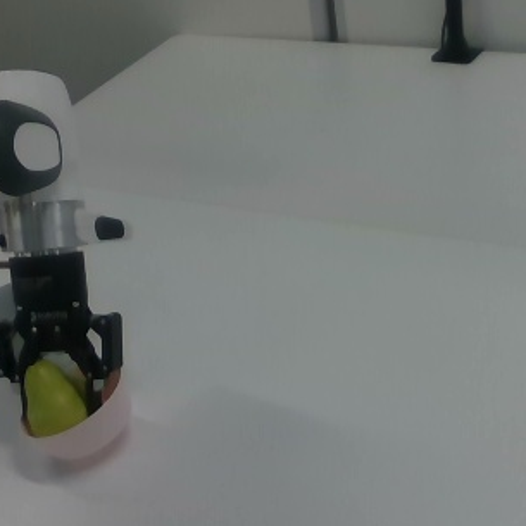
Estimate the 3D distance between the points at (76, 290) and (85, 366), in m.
0.078
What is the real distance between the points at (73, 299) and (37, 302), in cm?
3.6
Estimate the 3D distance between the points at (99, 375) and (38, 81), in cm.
30.1
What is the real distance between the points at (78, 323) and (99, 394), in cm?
7.6
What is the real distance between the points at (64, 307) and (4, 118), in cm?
21.4
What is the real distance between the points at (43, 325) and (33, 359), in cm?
4.2
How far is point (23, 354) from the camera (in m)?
1.083
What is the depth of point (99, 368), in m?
1.074
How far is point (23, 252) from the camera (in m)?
1.056
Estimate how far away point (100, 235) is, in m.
1.078
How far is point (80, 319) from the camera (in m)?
1.069
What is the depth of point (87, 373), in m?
1.072
